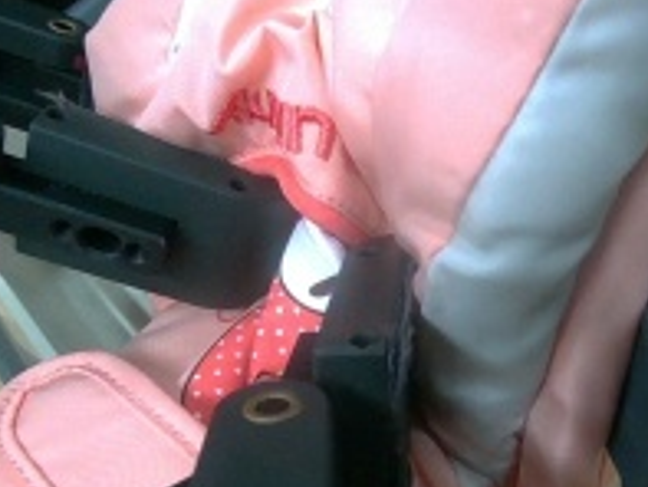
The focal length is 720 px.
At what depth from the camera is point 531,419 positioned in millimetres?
86

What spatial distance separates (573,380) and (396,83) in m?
0.04

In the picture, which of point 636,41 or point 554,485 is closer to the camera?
point 636,41

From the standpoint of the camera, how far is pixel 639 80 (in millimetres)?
63

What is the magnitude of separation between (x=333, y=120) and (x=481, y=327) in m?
0.03

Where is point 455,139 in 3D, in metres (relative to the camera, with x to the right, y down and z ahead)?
(0.014, -0.011, 0.074)

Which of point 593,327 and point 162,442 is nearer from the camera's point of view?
point 593,327

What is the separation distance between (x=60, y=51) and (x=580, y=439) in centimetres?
11.5

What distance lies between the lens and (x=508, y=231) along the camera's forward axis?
7.3 cm

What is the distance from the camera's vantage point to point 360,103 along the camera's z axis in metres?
0.09

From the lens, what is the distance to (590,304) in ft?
0.27

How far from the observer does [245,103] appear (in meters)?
0.10

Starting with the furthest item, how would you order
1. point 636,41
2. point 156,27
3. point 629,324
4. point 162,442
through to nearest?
point 156,27, point 162,442, point 629,324, point 636,41

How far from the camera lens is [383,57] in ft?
0.27

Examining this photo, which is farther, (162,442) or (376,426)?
(162,442)

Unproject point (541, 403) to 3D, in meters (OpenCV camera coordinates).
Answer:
(0.027, 0.020, 0.085)

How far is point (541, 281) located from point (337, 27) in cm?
3.9

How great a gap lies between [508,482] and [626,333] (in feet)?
0.08

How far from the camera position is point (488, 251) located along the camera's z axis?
76mm

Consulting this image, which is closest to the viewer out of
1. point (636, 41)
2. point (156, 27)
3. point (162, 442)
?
point (636, 41)

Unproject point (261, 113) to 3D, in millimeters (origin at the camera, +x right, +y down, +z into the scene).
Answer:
(-8, -18, 104)

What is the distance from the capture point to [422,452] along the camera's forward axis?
9.0 cm
